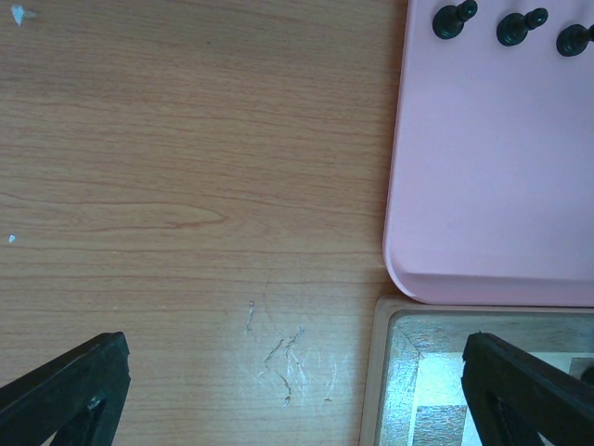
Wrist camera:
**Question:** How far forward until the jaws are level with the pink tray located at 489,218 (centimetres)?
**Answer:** 12.2 cm forward.

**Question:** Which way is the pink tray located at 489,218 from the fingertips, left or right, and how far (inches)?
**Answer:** Close to 4.5 in right.

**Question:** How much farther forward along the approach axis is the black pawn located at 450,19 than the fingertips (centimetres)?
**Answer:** 13.5 cm or so.

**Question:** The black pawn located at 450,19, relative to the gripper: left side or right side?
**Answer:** Right!

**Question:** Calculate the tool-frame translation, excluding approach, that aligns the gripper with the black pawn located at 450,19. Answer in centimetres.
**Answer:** Go 7.7 cm right and 8.9 cm up.

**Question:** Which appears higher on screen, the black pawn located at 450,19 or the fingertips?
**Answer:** In the picture, the black pawn located at 450,19 appears higher than the fingertips.

